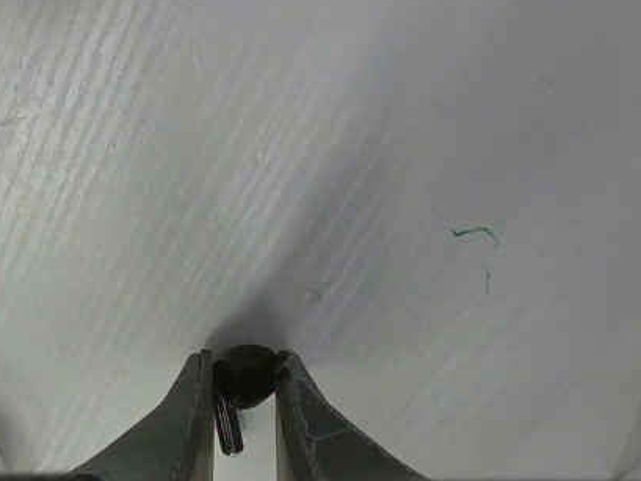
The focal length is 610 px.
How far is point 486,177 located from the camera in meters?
0.139

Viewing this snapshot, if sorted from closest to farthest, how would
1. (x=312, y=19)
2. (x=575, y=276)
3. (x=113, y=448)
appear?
(x=113, y=448), (x=312, y=19), (x=575, y=276)

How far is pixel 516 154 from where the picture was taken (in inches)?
5.41

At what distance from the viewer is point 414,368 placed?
0.153 metres

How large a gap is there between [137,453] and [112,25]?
3.39 inches

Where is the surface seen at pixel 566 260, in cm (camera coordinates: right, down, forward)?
(5.6, 0.5, 14.6)

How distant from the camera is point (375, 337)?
0.150 metres

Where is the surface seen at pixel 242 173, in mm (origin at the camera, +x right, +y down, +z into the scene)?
(-17, -15, 135)

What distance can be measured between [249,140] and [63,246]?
0.050 m

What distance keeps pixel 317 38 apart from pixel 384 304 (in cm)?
6.1

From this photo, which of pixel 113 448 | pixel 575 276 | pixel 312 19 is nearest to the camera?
pixel 113 448

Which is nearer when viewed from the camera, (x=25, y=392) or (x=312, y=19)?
(x=312, y=19)

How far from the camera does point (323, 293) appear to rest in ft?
0.477

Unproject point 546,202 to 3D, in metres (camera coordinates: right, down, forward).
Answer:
(0.049, -0.008, 0.141)

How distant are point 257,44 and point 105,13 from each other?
1.22 inches

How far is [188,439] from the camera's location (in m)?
0.088

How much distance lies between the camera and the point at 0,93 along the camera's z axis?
4.96 inches

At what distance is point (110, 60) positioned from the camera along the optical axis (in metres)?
0.126

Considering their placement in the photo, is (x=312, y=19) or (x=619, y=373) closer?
(x=312, y=19)

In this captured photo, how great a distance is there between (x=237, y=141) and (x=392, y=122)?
33 mm

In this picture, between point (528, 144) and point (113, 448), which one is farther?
point (528, 144)

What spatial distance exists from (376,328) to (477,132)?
50mm

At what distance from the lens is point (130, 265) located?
140 mm
